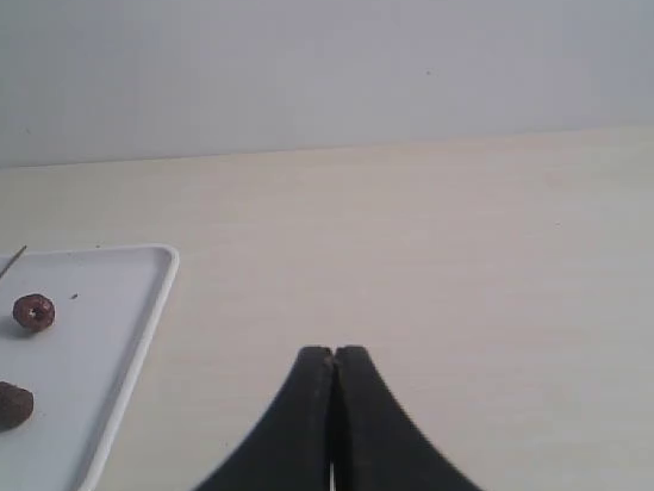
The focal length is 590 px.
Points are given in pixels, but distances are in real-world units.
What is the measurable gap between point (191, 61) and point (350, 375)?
59.3 centimetres

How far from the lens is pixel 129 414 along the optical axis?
0.369 m

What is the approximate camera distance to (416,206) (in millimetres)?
557

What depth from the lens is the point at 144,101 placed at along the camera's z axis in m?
0.659

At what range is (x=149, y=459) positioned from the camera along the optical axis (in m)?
0.341

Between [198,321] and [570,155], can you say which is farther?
[570,155]

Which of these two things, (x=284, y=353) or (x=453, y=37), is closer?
(x=284, y=353)

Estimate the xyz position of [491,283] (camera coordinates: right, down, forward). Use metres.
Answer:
(0.126, 0.029, 0.450)

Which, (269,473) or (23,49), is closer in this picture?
(269,473)

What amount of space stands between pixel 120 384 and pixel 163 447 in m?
0.061

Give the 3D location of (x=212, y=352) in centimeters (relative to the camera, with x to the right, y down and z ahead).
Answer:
(-7.9, 7.3, 40.9)

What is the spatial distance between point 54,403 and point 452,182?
400 millimetres

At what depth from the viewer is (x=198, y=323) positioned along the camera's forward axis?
437mm

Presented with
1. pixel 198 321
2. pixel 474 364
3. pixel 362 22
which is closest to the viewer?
pixel 474 364

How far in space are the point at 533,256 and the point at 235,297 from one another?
240 mm

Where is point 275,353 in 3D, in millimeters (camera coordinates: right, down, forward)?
(-35, 73, 404)

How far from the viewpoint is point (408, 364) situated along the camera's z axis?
38.8 cm

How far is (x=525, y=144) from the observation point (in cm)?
65.3

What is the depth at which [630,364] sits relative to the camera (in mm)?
373

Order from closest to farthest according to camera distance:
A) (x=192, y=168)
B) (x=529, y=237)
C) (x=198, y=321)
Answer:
(x=198, y=321), (x=529, y=237), (x=192, y=168)

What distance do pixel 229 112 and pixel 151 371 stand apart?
356 mm

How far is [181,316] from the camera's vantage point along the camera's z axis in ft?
1.460

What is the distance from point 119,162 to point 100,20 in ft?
0.523
